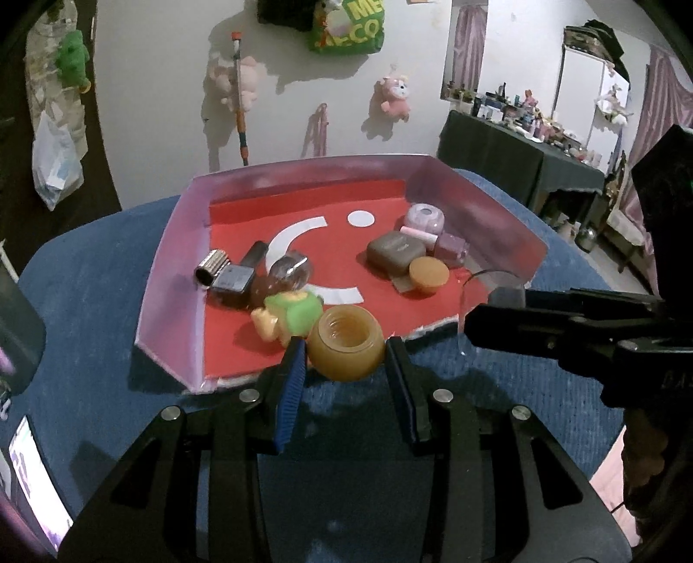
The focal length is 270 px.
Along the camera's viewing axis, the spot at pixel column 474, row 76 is 1.14 metres out.
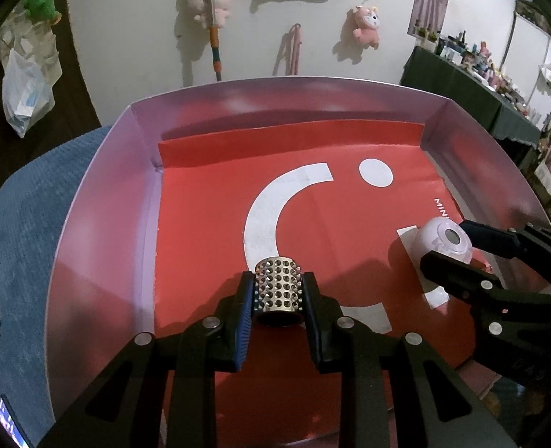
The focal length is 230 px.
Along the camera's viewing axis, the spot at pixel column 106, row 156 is 0.10 metres out.
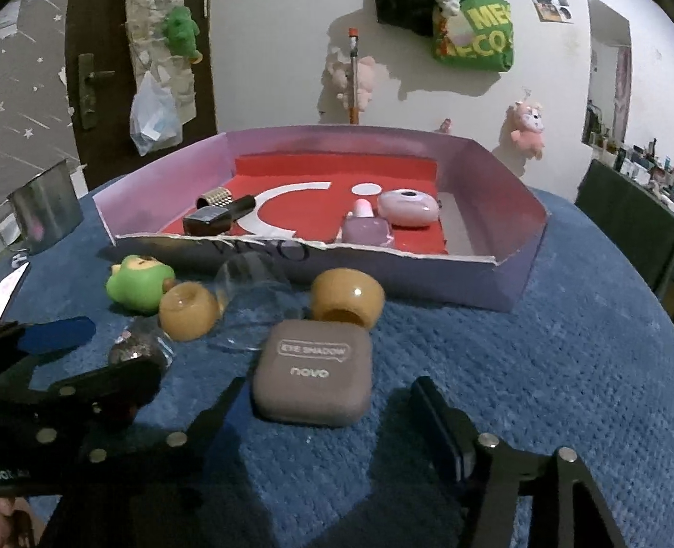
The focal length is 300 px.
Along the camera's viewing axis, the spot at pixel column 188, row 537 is 0.06 metres out.
